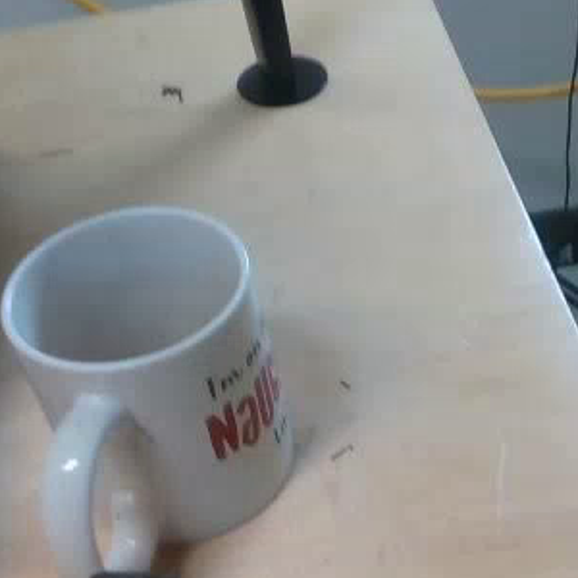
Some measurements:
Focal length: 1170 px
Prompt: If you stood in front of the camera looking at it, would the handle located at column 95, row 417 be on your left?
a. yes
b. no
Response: b. no

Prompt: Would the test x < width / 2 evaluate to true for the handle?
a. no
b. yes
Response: b. yes

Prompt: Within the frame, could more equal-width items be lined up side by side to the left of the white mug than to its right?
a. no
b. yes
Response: a. no

